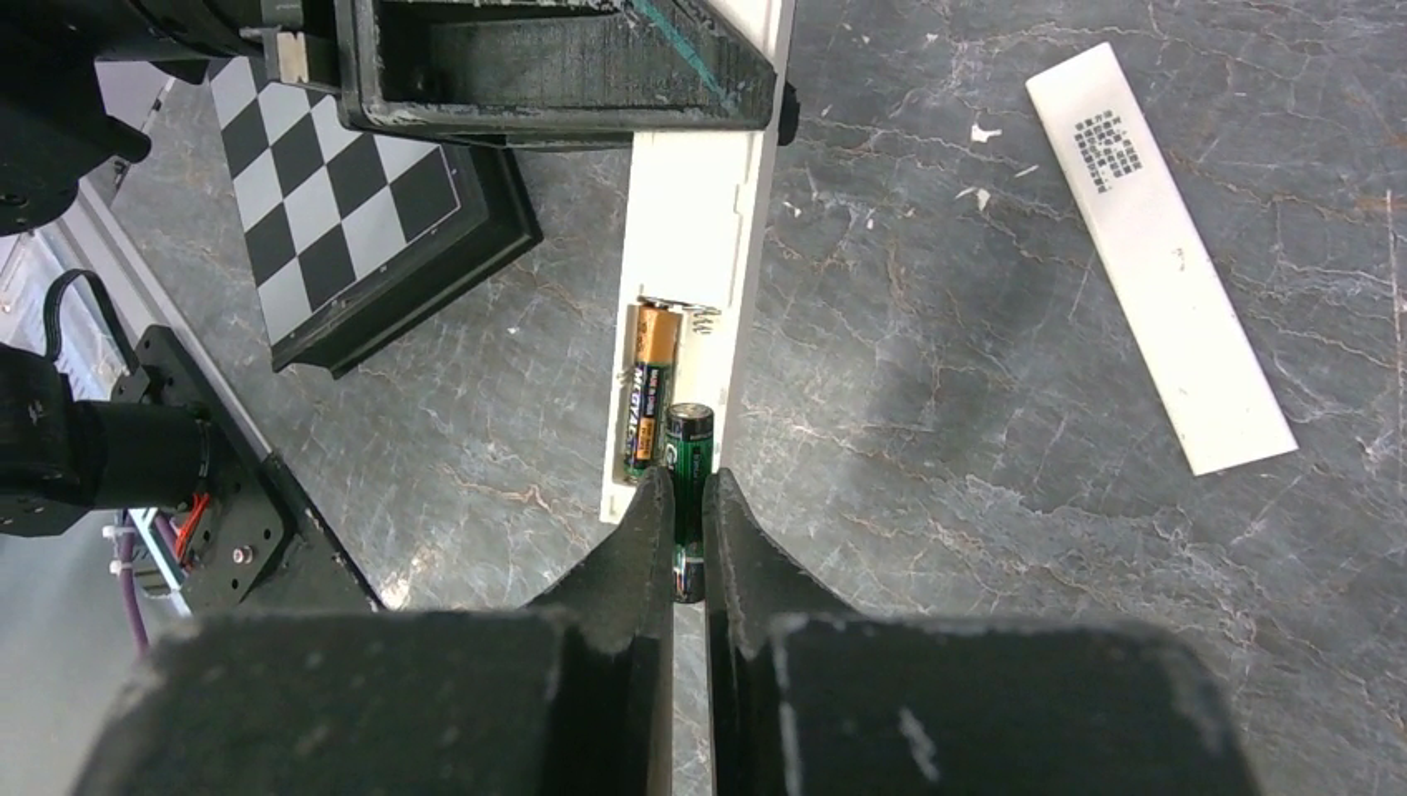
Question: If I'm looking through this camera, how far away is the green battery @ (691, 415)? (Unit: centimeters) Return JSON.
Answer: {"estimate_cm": 14.5}

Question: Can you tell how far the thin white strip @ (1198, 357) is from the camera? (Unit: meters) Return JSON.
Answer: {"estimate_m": 0.232}

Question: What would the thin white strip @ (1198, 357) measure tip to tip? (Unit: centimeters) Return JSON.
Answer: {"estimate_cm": 14.9}

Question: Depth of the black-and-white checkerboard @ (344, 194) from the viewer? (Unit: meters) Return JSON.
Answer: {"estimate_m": 0.362}

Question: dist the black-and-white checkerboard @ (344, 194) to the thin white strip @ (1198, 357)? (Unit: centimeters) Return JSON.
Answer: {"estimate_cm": 37.8}

